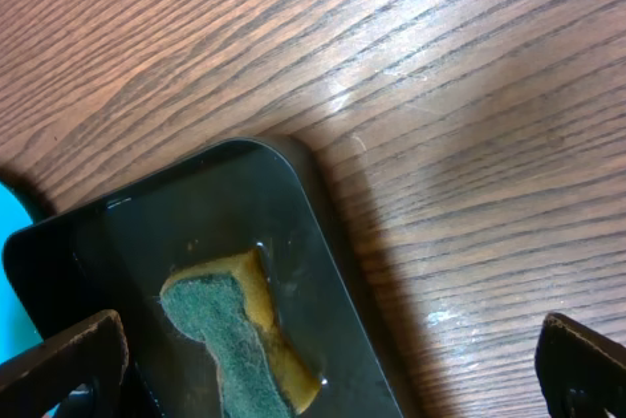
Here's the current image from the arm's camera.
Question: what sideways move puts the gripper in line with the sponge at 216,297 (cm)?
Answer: Left 5.6 centimeters.

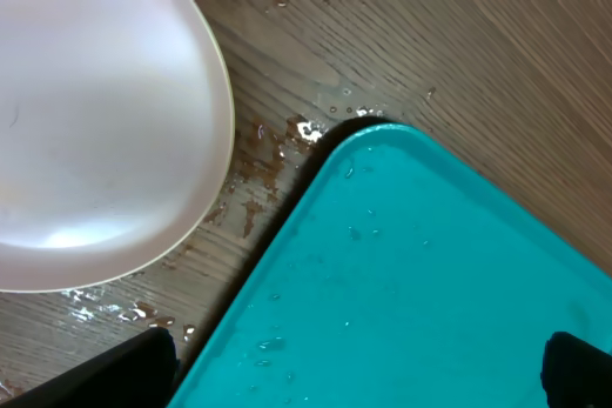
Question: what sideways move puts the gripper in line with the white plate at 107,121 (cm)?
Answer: Left 13.4 centimeters.

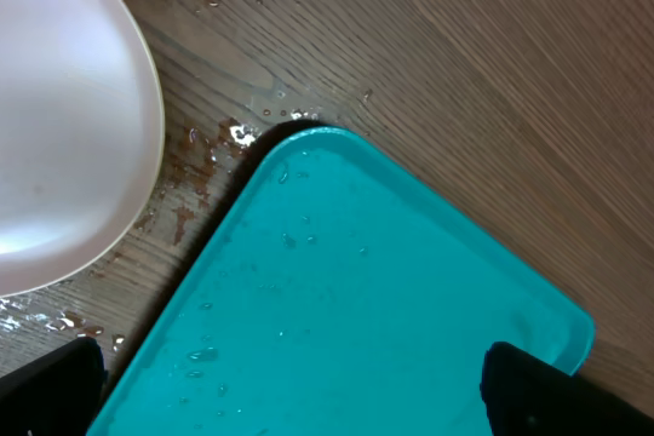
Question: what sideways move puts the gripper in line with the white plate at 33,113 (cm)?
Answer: Left 13.3 centimeters.

